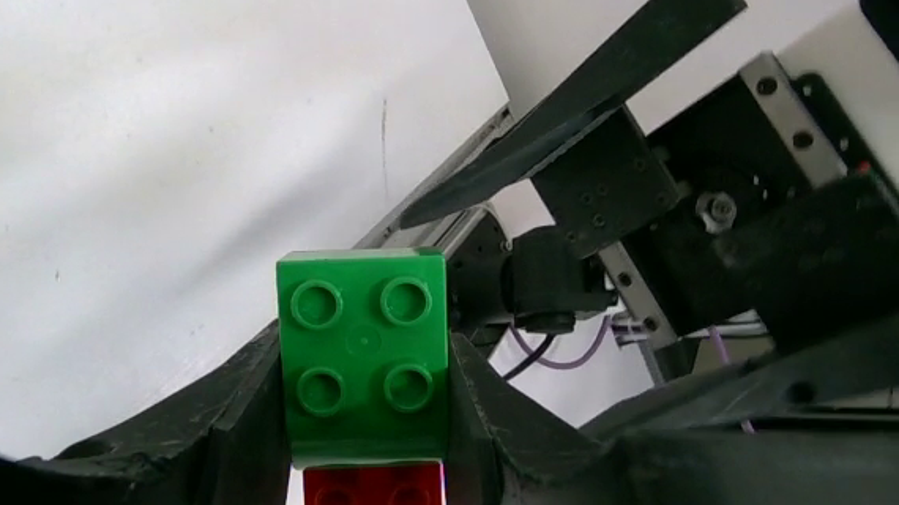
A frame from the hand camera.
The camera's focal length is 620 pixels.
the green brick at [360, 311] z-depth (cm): 12
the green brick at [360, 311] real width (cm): 3
